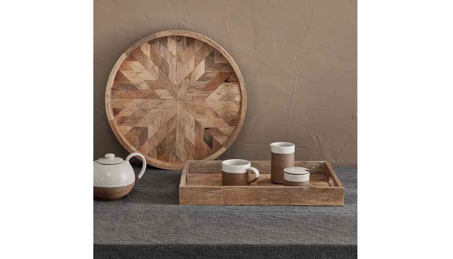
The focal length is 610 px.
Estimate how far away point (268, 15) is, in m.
2.109
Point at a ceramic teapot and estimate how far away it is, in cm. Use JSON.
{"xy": [114, 176], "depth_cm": 179.2}
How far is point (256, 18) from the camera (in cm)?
211.1
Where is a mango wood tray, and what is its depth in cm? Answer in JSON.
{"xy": [261, 189], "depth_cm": 177.7}
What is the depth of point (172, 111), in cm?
214.9
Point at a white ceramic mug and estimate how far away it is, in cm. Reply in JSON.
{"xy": [237, 172], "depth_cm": 182.5}
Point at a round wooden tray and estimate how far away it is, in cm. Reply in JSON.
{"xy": [176, 98], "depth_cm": 214.2}
